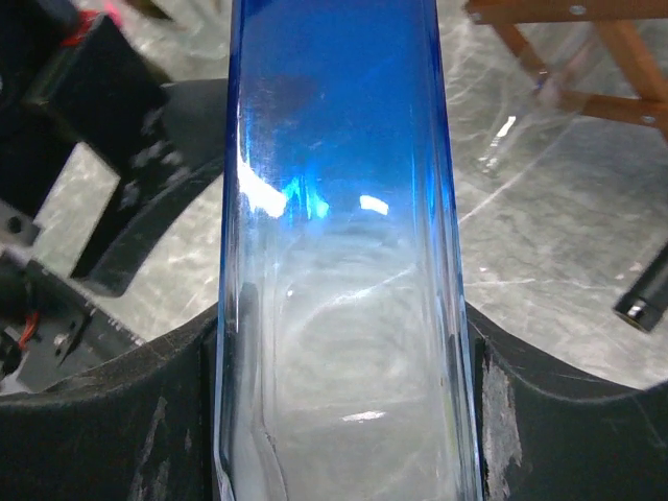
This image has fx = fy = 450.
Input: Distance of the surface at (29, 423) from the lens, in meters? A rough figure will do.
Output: Around 0.05m
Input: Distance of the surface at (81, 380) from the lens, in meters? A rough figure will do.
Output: Around 0.08m
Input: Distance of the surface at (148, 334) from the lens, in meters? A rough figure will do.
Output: Around 0.52m
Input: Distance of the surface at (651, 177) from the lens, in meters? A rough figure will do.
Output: Around 0.38m
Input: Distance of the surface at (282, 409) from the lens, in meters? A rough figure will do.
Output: Around 0.10m
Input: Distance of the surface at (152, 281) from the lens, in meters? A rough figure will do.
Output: Around 0.52m
